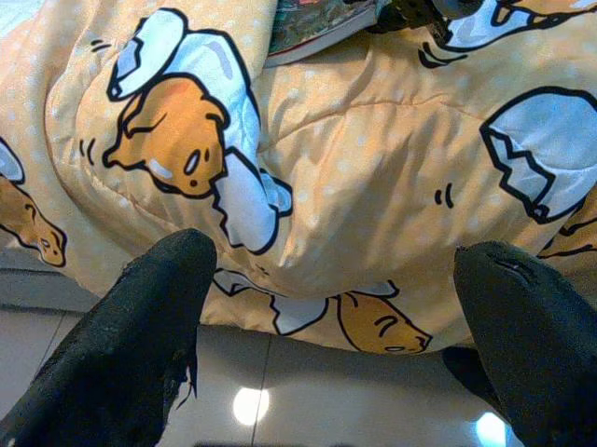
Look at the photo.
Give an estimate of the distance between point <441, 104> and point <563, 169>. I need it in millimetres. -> Approx. 115 mm.
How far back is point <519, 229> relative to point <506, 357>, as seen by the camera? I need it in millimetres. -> Approx. 272 mm.
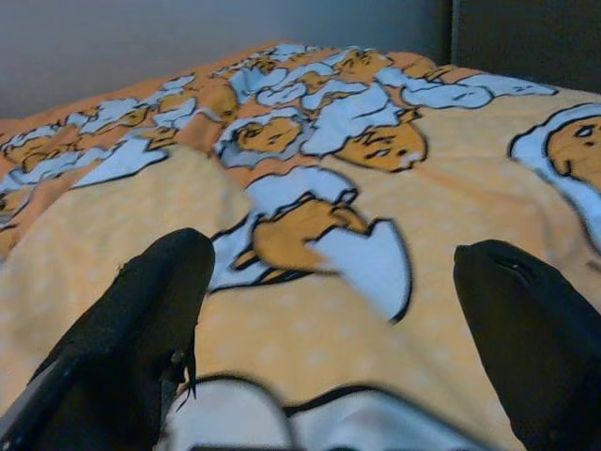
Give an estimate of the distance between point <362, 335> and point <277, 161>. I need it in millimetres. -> Approx. 314 mm.
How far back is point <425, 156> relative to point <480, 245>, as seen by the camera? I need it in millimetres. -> Approx. 340 mm.
